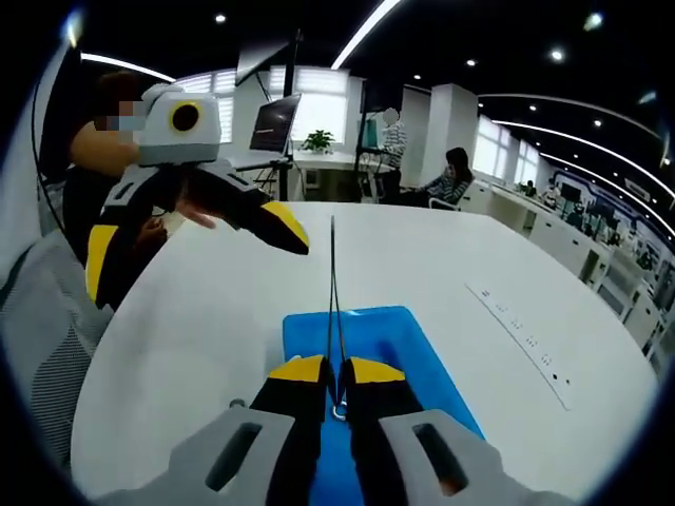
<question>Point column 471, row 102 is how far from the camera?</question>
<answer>I'd estimate 290.9 centimeters.</answer>
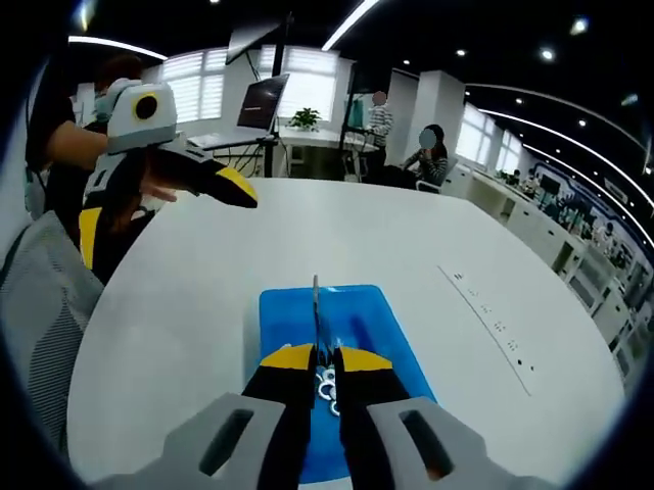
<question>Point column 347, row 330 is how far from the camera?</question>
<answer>I'd estimate 22.7 centimeters.</answer>
